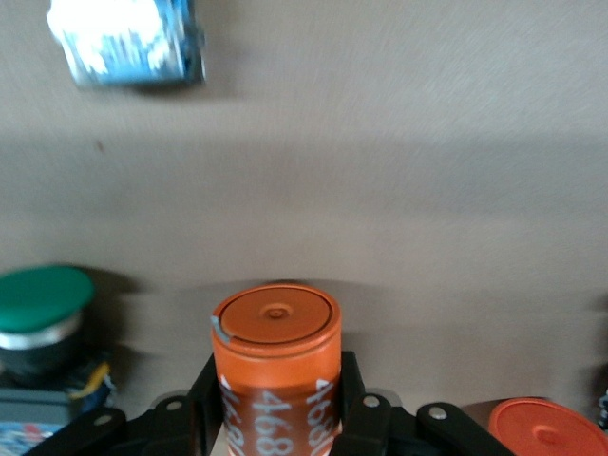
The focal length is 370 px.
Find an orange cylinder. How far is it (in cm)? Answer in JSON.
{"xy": [275, 332], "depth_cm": 12.1}
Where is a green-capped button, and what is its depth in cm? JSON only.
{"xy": [39, 296], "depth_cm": 13.5}
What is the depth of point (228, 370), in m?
0.121
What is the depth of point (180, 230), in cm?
14.8
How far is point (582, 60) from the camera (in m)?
0.132
